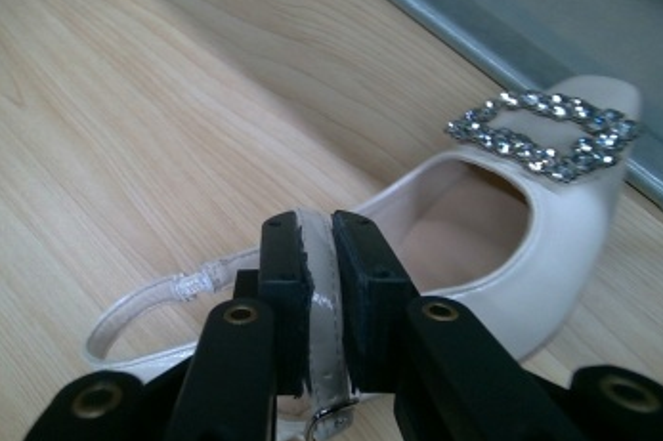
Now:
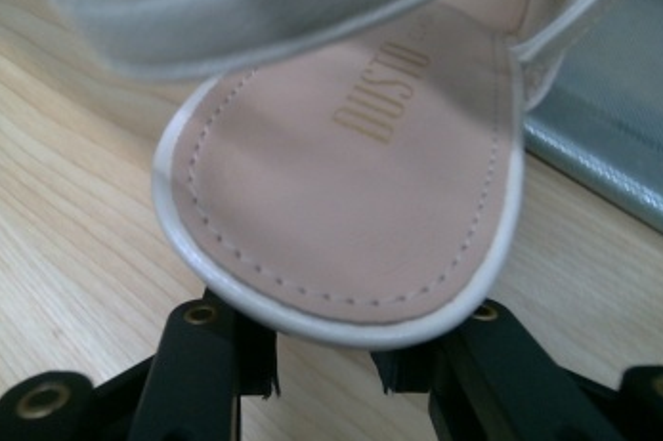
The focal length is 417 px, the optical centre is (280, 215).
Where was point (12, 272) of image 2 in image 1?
[197, 182]
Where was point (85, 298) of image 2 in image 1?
[246, 202]
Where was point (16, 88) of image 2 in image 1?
[187, 54]
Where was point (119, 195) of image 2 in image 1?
[266, 136]
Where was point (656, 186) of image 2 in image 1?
[635, 155]
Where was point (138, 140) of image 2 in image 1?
[277, 98]
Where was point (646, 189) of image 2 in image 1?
[627, 157]
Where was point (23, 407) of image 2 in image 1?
on the gripper
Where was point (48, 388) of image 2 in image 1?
on the gripper
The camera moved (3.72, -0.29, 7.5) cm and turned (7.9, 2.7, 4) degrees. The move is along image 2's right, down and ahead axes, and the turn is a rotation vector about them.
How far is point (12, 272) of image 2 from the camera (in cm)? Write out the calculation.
In image 1: (197, 182)
Lens distortion: small
With the camera's turn undone = (197, 182) rotated by (-7.9, -2.7, -4) degrees = (176, 246)
Shift in x = 176 - 12 = 164 px
Pixels from centre = 176 - 280 = -104 px
Depth = (focal length × move right - pixels from centre × move ahead) / shift = (417 × 3.72 - (-104) × 7.5) / 164 = (1551.24 - (-780)) / 164 = 2331.24 / 164 = 14.2 cm
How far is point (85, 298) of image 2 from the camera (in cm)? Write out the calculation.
In image 1: (246, 202)
Lens distortion: small
With the camera's turn undone = (246, 202) rotated by (-7.9, -2.7, -4) degrees = (227, 263)
Shift in x = 227 - 85 = 142 px
Pixels from centre = 227 - 280 = -53 px
Depth = (focal length × move right - pixels from centre × move ahead) / shift = (417 × 3.72 - (-53) × 7.5) / 142 = (1551.24 - (-397.5)) / 142 = 1948.74 / 142 = 13.7 cm
